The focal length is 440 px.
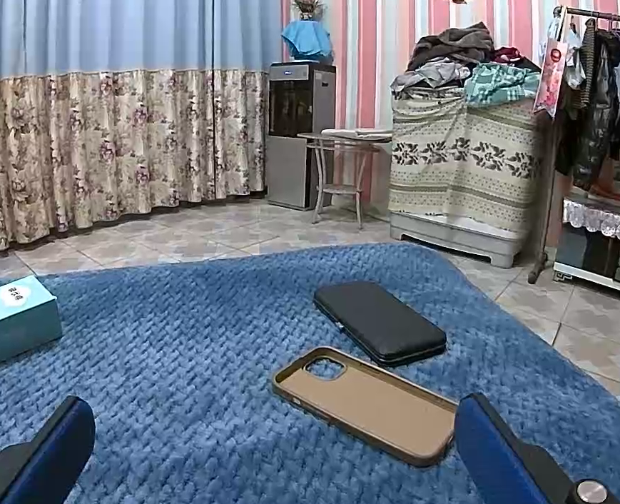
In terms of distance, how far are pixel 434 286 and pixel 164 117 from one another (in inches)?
97.91

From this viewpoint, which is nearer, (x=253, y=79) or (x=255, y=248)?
(x=255, y=248)

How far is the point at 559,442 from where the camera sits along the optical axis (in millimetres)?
274

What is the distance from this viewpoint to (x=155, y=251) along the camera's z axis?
210.7 cm

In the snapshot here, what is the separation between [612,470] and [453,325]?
9.07 inches

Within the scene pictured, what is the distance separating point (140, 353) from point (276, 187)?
9.145 ft

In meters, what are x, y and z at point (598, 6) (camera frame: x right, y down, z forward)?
(1.606, -1.354, 1.751)

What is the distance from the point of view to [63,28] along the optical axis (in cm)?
191.0

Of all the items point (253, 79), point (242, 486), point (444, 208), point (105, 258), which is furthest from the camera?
point (253, 79)

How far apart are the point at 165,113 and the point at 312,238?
48.47 inches

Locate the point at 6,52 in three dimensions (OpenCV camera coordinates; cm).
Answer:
(-152.0, -106.2, 169.9)

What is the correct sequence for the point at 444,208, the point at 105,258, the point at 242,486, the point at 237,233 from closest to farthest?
the point at 242,486, the point at 105,258, the point at 444,208, the point at 237,233

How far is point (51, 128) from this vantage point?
6.694 feet

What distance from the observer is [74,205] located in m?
2.282

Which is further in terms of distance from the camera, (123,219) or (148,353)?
(123,219)

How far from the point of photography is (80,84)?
2107 mm

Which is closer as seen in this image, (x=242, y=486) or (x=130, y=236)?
(x=242, y=486)

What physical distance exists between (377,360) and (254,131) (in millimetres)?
2913

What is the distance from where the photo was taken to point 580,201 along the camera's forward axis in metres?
1.841

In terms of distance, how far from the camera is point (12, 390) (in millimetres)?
298

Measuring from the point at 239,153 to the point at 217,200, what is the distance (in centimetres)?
37.8

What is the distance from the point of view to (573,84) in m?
1.634

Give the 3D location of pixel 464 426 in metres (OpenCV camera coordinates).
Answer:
(0.041, 0.044, 0.103)
